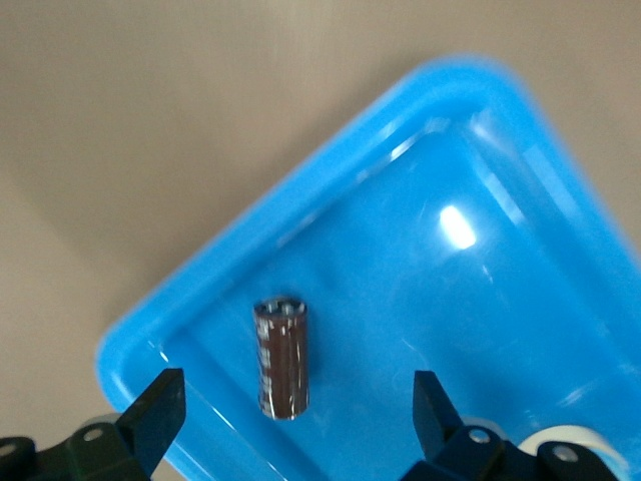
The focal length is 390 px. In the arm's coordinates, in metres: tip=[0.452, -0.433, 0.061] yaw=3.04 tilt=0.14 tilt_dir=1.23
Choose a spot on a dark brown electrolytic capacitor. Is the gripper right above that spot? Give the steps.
Dark brown electrolytic capacitor: at (281, 316)
Spot straight below the gripper: (307, 341)
Error right in the picture ≈ -0.012 m
Error up in the picture ≈ 0.017 m
Picture right, in the arm's axes = (cos(yaw), sin(yaw)) = (cos(3.04), sin(3.04)) = (-0.995, 0.101)
Picture up, in the arm's axes = (-sin(yaw), cos(yaw)) = (-0.101, -0.995)
Move = error right × picture right + error up × picture up = -0.012 × (-0.995, 0.101) + 0.017 × (-0.101, -0.995) = (0.010, -0.018) m
Target = tip + move = (0.452, -0.433) + (0.010, -0.018) = (0.462, -0.451) m
Length of the move = √(0.010² + (-0.018)²) = 0.021 m
Lined up (within 0.02 m)? 0.021 ≥ 0.02, so no
